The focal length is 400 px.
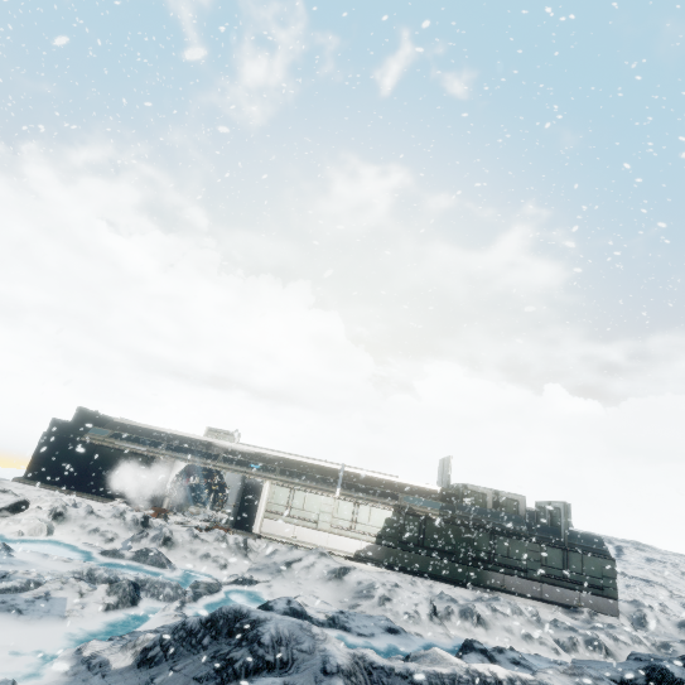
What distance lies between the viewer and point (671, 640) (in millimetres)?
20112

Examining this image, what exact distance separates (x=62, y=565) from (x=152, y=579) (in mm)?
3353

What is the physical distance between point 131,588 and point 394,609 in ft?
31.4

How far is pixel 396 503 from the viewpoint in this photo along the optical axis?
22811mm

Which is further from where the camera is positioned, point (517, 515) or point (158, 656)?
point (517, 515)

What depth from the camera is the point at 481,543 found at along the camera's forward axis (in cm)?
2167

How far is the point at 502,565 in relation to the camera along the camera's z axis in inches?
839

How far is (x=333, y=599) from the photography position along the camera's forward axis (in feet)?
52.2

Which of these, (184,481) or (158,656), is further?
(184,481)

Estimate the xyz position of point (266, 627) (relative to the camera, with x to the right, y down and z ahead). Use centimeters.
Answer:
(-144, 537, 757)

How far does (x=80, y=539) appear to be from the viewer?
1623 centimetres

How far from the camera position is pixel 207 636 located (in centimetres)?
760

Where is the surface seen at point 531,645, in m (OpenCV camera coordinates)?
(7.07, 11.55, 15.96)

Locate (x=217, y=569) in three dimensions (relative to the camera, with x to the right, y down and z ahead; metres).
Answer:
(-5.20, 9.45, 16.52)

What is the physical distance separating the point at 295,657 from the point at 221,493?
78.7ft

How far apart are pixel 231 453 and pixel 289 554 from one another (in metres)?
8.26

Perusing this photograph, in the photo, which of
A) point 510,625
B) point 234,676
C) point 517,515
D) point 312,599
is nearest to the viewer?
point 234,676

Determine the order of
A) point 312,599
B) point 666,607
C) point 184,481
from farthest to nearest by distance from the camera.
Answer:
point 184,481, point 666,607, point 312,599

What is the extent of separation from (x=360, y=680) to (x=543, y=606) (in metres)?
18.6

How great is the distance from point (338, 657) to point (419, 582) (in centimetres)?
1499

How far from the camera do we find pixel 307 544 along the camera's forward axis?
21.6 metres

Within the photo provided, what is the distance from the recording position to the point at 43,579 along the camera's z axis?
34.4ft
